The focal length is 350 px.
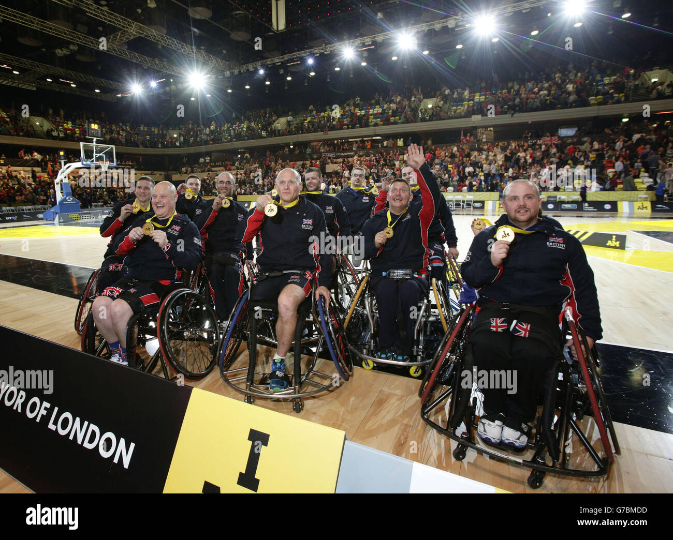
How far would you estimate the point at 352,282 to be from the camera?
5094 mm

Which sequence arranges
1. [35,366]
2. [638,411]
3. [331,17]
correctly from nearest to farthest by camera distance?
[35,366] → [638,411] → [331,17]

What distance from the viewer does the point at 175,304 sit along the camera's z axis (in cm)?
284

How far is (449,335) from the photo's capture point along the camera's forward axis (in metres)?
2.11

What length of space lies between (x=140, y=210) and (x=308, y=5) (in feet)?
42.6

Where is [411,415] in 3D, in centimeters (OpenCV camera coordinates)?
(47, 91, 219)

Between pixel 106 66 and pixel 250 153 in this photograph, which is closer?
pixel 106 66

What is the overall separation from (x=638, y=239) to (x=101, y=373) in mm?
10079

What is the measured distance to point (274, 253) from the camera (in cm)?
269

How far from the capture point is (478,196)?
1450 cm

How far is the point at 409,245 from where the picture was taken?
2.94 metres

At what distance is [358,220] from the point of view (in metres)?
4.90

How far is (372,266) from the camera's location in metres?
3.03

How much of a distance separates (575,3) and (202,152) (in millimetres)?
23409

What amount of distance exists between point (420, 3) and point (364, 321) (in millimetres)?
14351

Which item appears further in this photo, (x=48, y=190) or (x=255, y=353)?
(x=48, y=190)

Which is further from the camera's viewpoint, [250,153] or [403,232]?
[250,153]

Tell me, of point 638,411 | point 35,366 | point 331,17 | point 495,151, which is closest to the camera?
point 35,366

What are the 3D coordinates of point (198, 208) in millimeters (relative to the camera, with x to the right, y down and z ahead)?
(-1685, -753, 4223)

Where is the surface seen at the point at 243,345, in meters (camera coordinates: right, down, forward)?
(-0.90, 0.73, 3.35)

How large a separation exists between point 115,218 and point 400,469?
12.0 ft

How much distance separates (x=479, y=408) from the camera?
2139mm

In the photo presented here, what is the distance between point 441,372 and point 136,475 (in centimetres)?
201
